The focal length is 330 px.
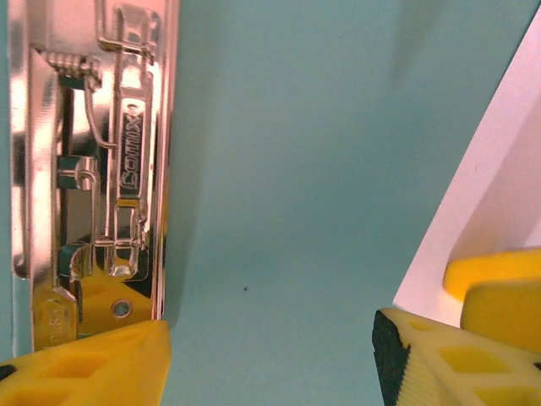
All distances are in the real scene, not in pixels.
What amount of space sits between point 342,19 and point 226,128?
5.6 centimetres

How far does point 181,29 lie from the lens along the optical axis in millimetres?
89

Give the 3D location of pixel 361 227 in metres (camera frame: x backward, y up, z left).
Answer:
(-0.126, -0.009, -0.036)

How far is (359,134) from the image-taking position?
4.71 inches

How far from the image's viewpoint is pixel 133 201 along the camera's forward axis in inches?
3.42

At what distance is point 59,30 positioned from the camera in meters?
0.08

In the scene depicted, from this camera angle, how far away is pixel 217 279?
103 millimetres

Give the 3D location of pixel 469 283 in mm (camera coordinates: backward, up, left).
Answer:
(-148, -36, -91)

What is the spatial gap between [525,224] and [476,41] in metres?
0.10

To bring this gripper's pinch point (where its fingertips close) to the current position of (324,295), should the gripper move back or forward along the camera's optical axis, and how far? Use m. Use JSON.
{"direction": "forward", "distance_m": 0.029}

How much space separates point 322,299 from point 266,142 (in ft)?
0.20

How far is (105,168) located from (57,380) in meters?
0.05

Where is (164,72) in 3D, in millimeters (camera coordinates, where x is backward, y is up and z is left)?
(-86, 34, 26)

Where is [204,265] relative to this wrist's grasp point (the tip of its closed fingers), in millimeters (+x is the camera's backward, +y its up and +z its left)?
(-7, 16, 20)

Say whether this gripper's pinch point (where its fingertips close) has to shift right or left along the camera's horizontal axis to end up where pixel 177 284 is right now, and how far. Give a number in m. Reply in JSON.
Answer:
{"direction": "left", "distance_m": 0.027}

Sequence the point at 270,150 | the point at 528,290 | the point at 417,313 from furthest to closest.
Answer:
1. the point at 417,313
2. the point at 270,150
3. the point at 528,290

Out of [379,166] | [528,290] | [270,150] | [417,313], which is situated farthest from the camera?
[417,313]

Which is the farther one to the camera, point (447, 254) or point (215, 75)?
point (447, 254)

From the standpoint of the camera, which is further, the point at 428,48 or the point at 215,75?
the point at 428,48

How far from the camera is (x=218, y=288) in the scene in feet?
0.34

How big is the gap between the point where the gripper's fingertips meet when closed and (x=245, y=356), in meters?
0.03

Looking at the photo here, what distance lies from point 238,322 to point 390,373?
4.8 cm

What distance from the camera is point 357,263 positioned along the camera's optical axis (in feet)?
0.42

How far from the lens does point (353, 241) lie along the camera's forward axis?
0.12m

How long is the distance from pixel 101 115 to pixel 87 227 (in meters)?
0.03

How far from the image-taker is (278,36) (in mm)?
101
